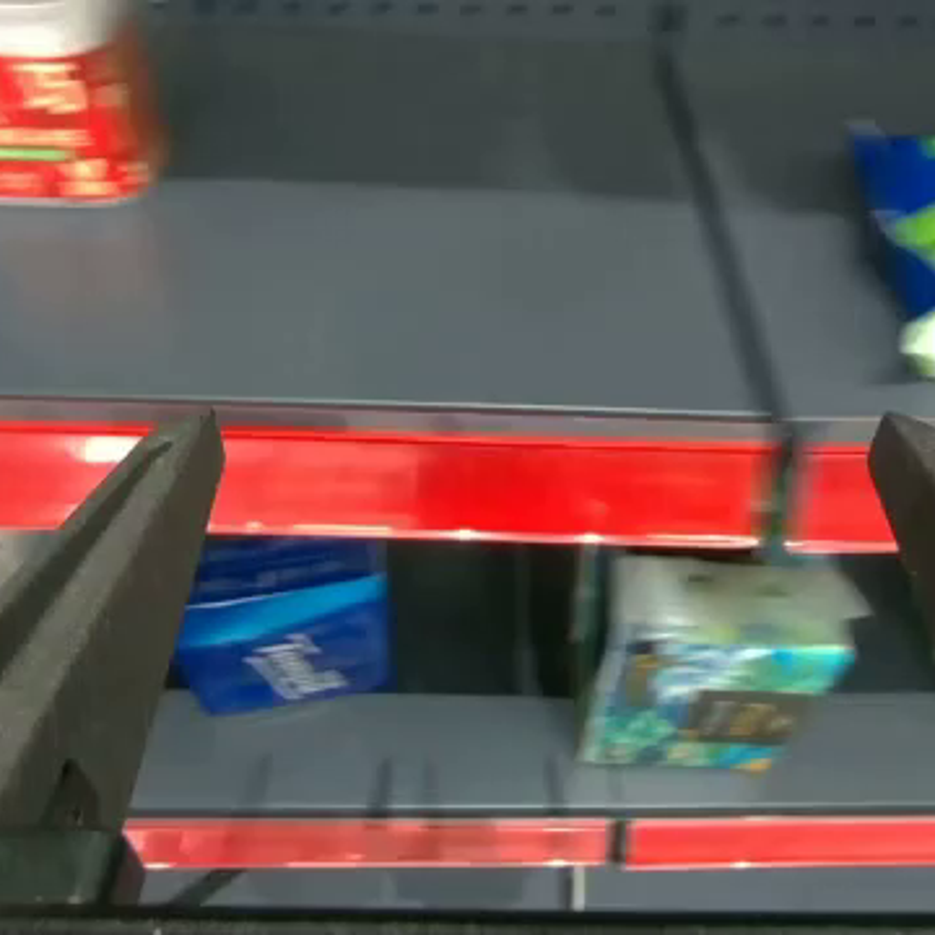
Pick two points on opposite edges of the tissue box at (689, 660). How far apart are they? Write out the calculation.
Actual size ≈ 13.1 cm
Endpoints: (603, 656), (844, 669)
Apparent size = √((844 - 603)² + (669 - 656)²) = 241 px
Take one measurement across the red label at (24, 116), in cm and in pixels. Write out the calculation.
Actual size ≈ 5.4 cm
Endpoints: (18, 57), (34, 199)
Apparent size = √((34 - 18)² + (199 - 57)²) = 143 px
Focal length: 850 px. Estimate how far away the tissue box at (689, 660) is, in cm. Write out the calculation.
Distance from the camera = focal length · actual size / apparent size = 850 · 13.1 / 241 = 46.2 cm
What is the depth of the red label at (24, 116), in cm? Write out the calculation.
Distance from the camera = focal length · actual size / apparent size = 850 · 5.4 / 143 = 32.1 cm
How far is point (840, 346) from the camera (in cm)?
29.9
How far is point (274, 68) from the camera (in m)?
0.407
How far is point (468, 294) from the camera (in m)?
0.309
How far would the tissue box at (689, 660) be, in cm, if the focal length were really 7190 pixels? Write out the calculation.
Distance from the camera = focal length · actual size / apparent size = 7190 · 13.1 / 241 = 390.8 cm
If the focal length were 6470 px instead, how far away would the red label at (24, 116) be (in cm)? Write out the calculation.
Distance from the camera = focal length · actual size / apparent size = 6470 · 5.4 / 143 = 244.3 cm
